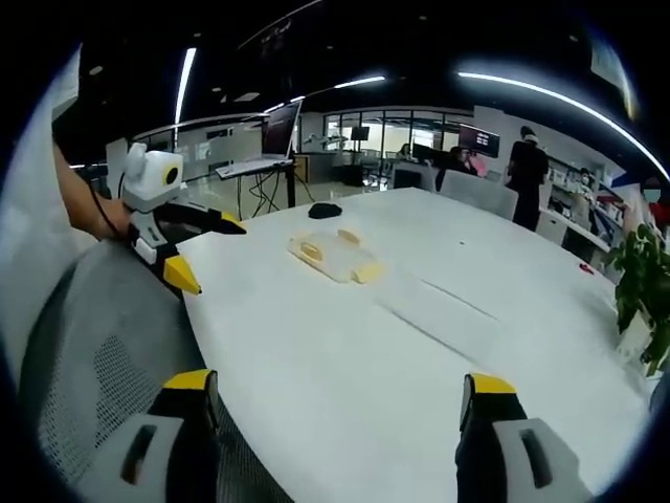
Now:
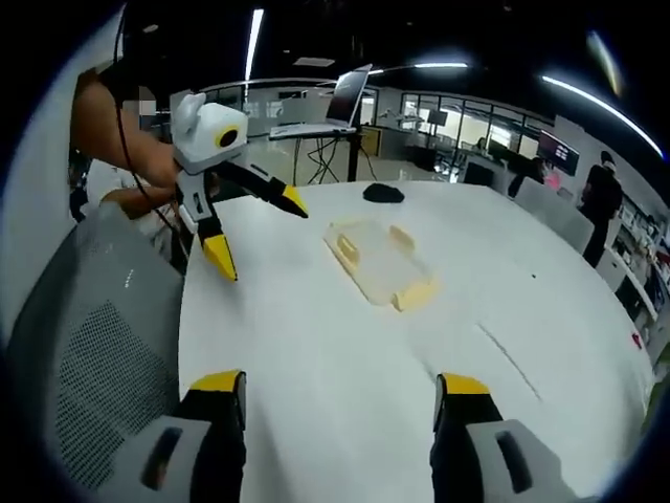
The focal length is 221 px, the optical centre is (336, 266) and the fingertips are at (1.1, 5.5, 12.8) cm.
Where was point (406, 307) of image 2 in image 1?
[366, 280]
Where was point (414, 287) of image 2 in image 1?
[367, 266]
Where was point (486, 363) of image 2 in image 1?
[440, 306]
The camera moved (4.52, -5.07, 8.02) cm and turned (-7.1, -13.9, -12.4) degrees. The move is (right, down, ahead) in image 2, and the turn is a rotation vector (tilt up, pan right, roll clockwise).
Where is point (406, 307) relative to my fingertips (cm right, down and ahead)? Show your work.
Same point in image 1: (366, 280)
Lens distortion: small
Without the rotation = (366, 280) rotated by (7.1, 13.9, 12.4) degrees = (422, 265)
Disparity in y = 265 − 307 = -42 px
Pixels from centre = 265 − 266 = -1 px
Depth = (focal length × move down − pixels from centre × move ahead) ÷ disparity = (221 × (-5.07) − (-1) × 8.02) ÷ (-42) = (-1120.47 − (-8.02)) ÷ (-42) = -1112.45 ÷ (-42) = 26.5 cm
Right of the camera ≈ 8.8 cm
Down from the camera ≈ 5.1 cm
From the fingertips = (right, down, depth) − fingertips = (8.8, 5.1, 26.5) − (1.1, 5.5, 12.8) = (7.7, -0.4, 13.7) cm
Would the fingertips close on that exact spot? no
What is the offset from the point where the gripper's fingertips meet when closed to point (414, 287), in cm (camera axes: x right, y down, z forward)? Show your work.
Same point in image 1: (367, 266)
Lens distortion: small
Without the rotation = (367, 266) rotated by (7.1, 13.9, 12.4) degrees = (427, 251)
Disparity in y = 251 − 287 = -36 px
Pixels from centre = 251 − 266 = -15 px
Depth = (focal length × move down − pixels from centre × move ahead) ÷ disparity = (221 × (-5.07) − (-15) × 8.02) ÷ (-36) = (-1120.47 − (-120.3)) ÷ (-36) = -1000.17 ÷ (-36) = 27.8 cm
Right of the camera ≈ 10.3 cm
Down from the camera ≈ 2.7 cm
From the fingertips = (right, down, depth) − fingertips = (10.3, 2.7, 27.8) − (1.1, 5.5, 12.8) = (9.2, -2.8, 15.0) cm
Would the fingertips close on that exact spot? no
